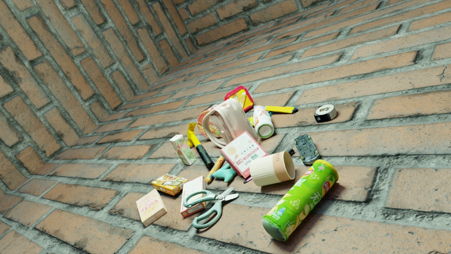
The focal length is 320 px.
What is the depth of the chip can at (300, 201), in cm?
76.6
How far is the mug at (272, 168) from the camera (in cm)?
93.2
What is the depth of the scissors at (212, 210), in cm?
93.9
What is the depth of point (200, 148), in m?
1.274
